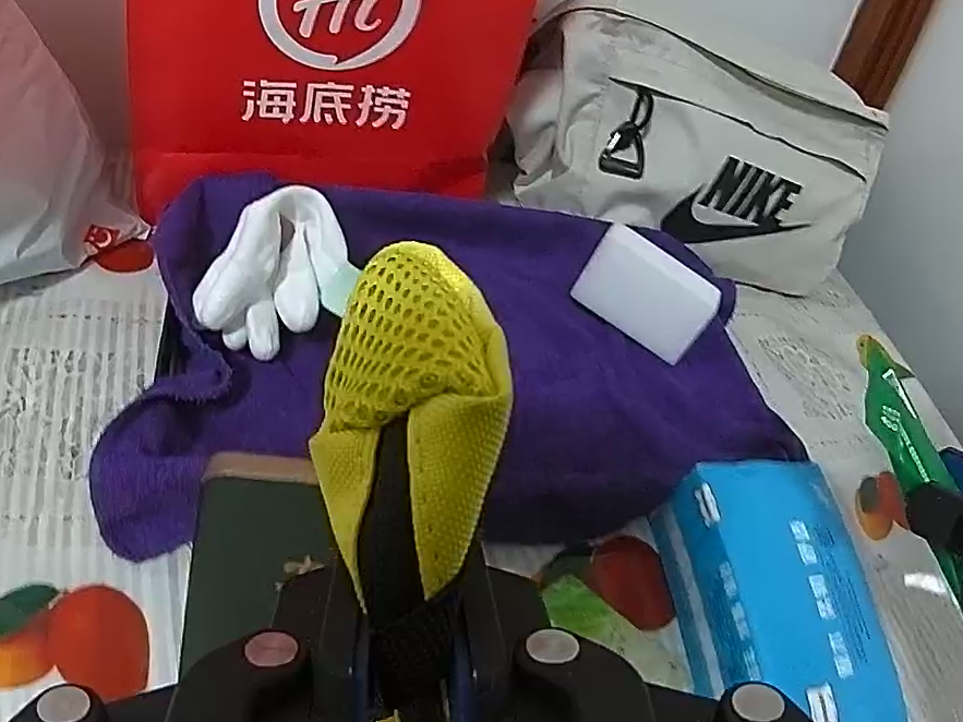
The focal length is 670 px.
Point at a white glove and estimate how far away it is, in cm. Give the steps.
Location: (285, 262)
Endpoints: (238, 349), (327, 200)
Span in the image = sqrt((327 - 238)^2 + (349 - 200)^2) = 174 px
Physical span ≈ 8.7 cm
Distance from the camera = focal length * physical span / span in the image = 670 * 8.7 / 174 = 33.5 cm
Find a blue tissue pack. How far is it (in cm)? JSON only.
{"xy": [763, 572], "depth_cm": 24.9}
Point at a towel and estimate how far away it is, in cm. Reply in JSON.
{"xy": [606, 429], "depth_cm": 35.1}
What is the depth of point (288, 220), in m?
0.325
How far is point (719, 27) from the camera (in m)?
0.419
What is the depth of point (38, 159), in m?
0.301
